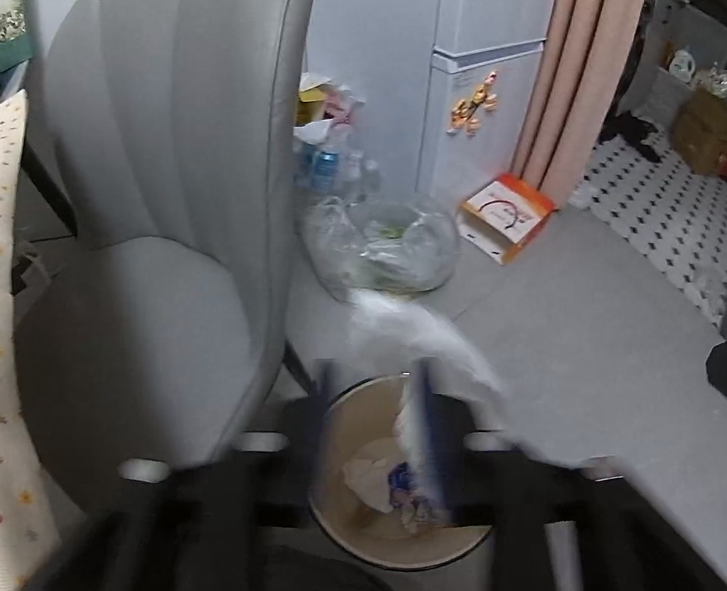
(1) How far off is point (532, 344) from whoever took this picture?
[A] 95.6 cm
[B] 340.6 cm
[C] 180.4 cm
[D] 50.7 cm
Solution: [A] 95.6 cm
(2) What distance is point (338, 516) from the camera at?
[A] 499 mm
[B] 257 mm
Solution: [A] 499 mm
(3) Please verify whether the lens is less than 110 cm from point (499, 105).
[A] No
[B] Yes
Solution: [B] Yes
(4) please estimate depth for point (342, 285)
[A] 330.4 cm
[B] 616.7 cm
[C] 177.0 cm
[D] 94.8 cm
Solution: [D] 94.8 cm
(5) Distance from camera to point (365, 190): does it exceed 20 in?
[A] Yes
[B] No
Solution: [A] Yes
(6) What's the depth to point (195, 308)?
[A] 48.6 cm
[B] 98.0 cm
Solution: [A] 48.6 cm
